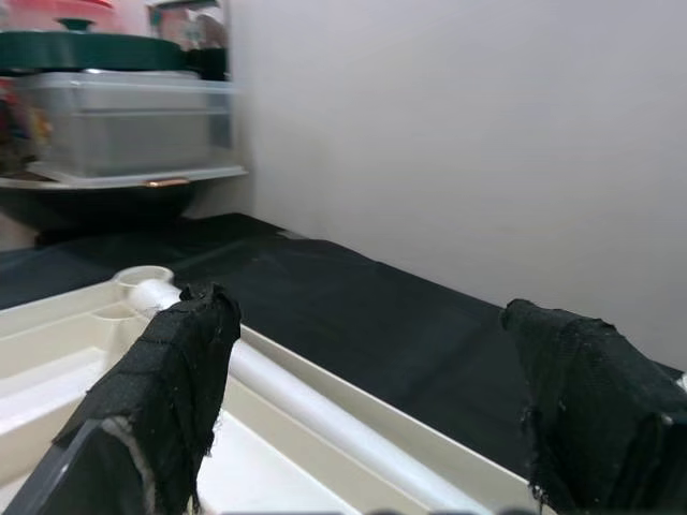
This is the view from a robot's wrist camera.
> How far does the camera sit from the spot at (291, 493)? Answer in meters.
roughly 0.27 m
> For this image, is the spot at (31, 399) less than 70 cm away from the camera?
yes
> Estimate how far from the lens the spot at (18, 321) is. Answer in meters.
roughly 0.39 m
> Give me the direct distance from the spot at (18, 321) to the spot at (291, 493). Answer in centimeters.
roughly 30 cm
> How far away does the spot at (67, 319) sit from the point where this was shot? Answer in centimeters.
roughly 40 cm
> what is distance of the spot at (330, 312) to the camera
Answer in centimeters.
roughly 51 cm
